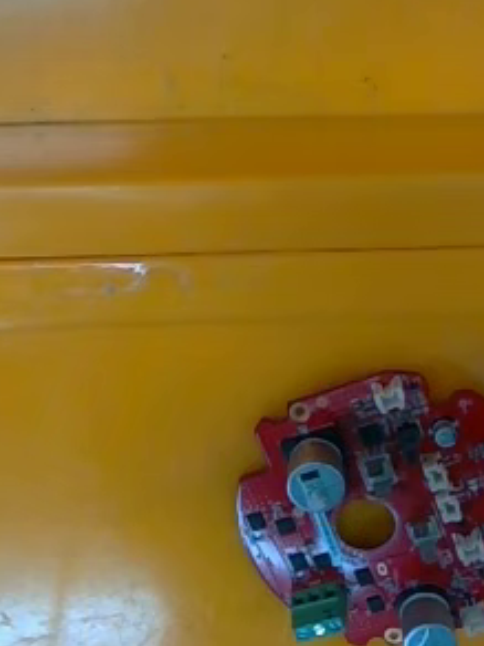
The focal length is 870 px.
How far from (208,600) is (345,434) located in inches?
2.85

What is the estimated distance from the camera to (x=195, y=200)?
0.171 m

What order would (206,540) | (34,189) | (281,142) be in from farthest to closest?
(206,540) → (281,142) → (34,189)

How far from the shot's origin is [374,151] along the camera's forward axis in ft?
0.647

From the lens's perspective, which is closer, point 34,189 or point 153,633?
point 34,189

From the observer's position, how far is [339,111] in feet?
0.755

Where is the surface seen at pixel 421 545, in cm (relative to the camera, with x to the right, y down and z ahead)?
(5.4, 6.6, 26.3)

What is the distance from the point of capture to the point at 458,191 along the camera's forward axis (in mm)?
173

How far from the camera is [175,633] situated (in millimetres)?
281

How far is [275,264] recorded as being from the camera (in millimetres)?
176

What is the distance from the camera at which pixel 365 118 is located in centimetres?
23.1

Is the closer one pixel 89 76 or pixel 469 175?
pixel 469 175

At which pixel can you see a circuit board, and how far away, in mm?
[394, 509], 260 mm

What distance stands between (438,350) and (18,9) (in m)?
0.148

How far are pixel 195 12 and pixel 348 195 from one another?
80 mm

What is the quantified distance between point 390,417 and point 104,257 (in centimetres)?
11.2

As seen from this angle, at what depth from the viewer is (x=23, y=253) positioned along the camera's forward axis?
173mm

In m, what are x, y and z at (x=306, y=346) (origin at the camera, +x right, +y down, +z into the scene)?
(0.018, 0.006, 0.250)
